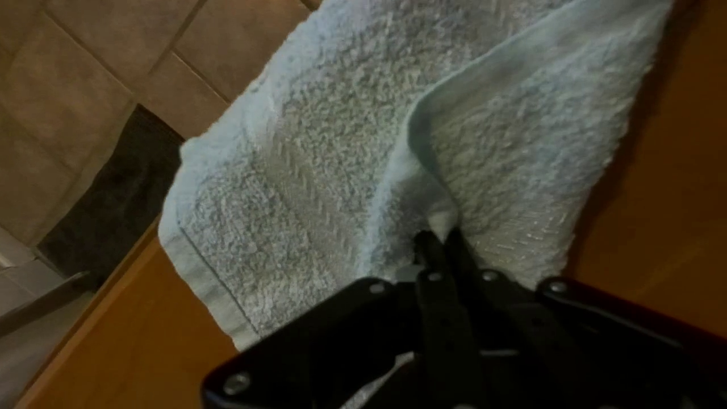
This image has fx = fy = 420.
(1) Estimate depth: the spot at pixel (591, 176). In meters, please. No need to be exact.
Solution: about 0.15 meters
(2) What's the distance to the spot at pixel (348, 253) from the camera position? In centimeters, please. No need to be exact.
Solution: about 17 centimeters
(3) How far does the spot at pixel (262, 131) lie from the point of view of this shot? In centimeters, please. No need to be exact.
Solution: about 16 centimeters
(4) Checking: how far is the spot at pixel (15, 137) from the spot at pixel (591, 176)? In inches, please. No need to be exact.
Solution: about 60 inches
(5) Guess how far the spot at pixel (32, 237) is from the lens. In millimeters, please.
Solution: about 1280 millimeters
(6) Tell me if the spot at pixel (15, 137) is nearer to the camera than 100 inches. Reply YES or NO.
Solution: YES
